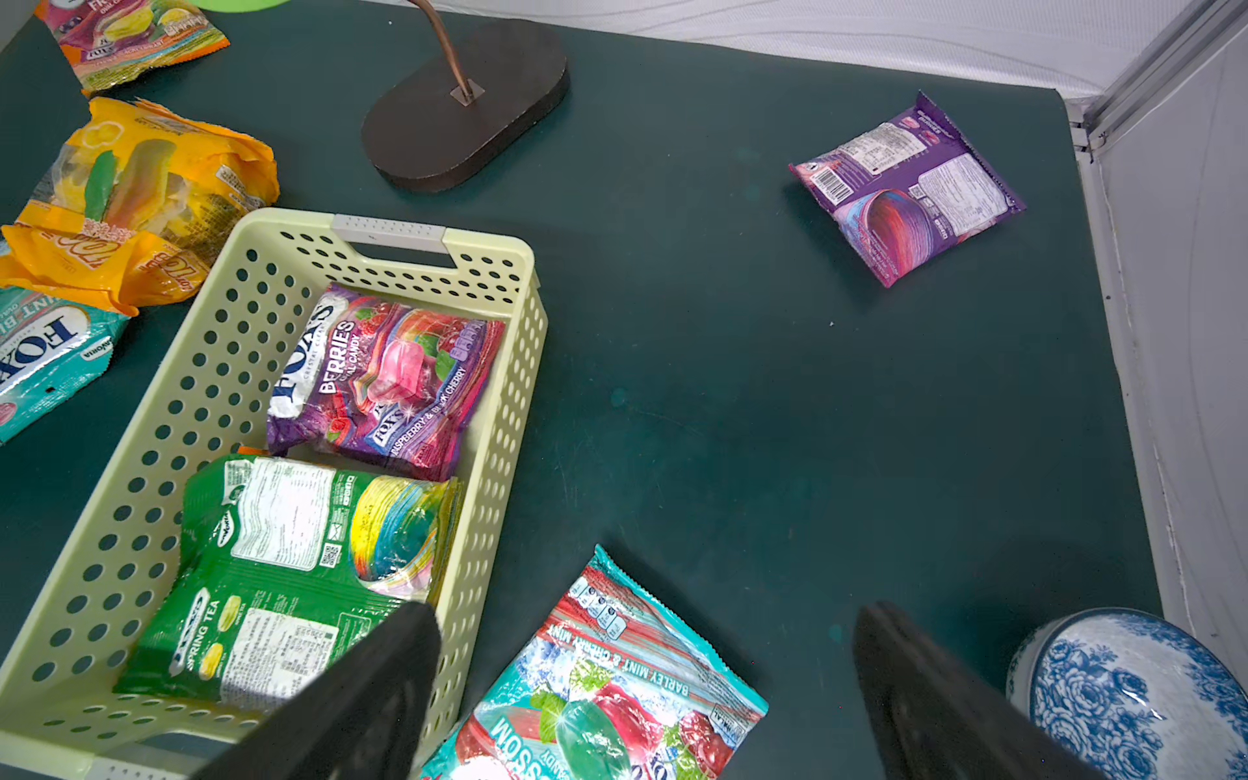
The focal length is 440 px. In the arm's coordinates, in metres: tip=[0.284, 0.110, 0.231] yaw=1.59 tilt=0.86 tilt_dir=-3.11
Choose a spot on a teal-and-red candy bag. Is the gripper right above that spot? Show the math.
Teal-and-red candy bag: pixel (617, 700)
Going straight down, the gripper lands at: (645, 596)
Offset right in the picture ≈ -0.017 m
Offset up in the picture ≈ -0.053 m
Picture right, in the arm's axes = (cos(yaw), sin(yaw)) = (cos(1.59), sin(1.59)) = (-0.019, 1.000)
Picture up, in the arm's axes = (-sin(yaw), cos(yaw)) = (-1.000, -0.019)
Move = offset right * picture right + offset up * picture up = -0.017 * (-0.019, 1.000) + (-0.053) * (-1.000, -0.019) = (0.053, -0.016) m
New position = tip + move = (0.284, 0.110) + (0.053, -0.016) = (0.337, 0.094) m
Distance to move = sqrt(0.053^2 + (-0.016)^2) = 0.055 m
Lined up (within 0.02 m)? 0.055 >= 0.02, so no
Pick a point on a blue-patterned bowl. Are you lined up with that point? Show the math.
Blue-patterned bowl: pixel (1124, 689)
Going straight down, the gripper lands at: (645, 596)
Offset right in the picture ≈ 0.258 m
Offset up in the picture ≈ -0.040 m
Picture right, in the arm's axes = (cos(yaw), sin(yaw)) = (cos(1.59), sin(1.59)) = (-0.019, 1.000)
Picture up, in the arm's axes = (-sin(yaw), cos(yaw)) = (-1.000, -0.019)
Move = offset right * picture right + offset up * picture up = 0.258 * (-0.019, 1.000) + (-0.040) * (-1.000, -0.019) = (0.035, 0.259) m
New position = tip + move = (0.284, 0.110) + (0.035, 0.259) = (0.319, 0.369) m
Distance to move = sqrt(0.035^2 + 0.259^2) = 0.261 m
Lined up (within 0.02 m)? 0.261 >= 0.02, so no
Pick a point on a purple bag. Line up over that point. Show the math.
Purple bag: pixel (907, 188)
Going straight down, the gripper lands at: (645, 596)
Offset right in the picture ≈ 0.229 m
Offset up in the picture ≈ 0.307 m
Picture right, in the arm's axes = (cos(yaw), sin(yaw)) = (cos(1.59), sin(1.59)) = (-0.019, 1.000)
Picture up, in the arm's axes = (-sin(yaw), cos(yaw)) = (-1.000, -0.019)
Move = offset right * picture right + offset up * picture up = 0.229 * (-0.019, 1.000) + 0.307 * (-1.000, -0.019) = (-0.311, 0.223) m
New position = tip + move = (0.284, 0.110) + (-0.311, 0.223) = (-0.027, 0.333) m
Distance to move = sqrt((-0.311)^2 + 0.223^2) = 0.383 m
Lined up already (within 0.02 m)? 0.383 >= 0.02, so no
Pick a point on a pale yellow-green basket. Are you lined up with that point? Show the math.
Pale yellow-green basket: pixel (201, 372)
Going straight down, the gripper lands at: (645, 596)
Offset right in the picture ≈ -0.293 m
Offset up in the picture ≈ 0.124 m
Picture right, in the arm's axes = (cos(yaw), sin(yaw)) = (cos(1.59), sin(1.59)) = (-0.019, 1.000)
Picture up, in the arm's axes = (-sin(yaw), cos(yaw)) = (-1.000, -0.019)
Move = offset right * picture right + offset up * picture up = -0.293 * (-0.019, 1.000) + 0.124 * (-1.000, -0.019) = (-0.118, -0.295) m
New position = tip + move = (0.284, 0.110) + (-0.118, -0.295) = (0.166, -0.185) m
Distance to move = sqrt((-0.118)^2 + (-0.295)^2) = 0.318 m
Lined up (within 0.02 m)? 0.318 >= 0.02, so no
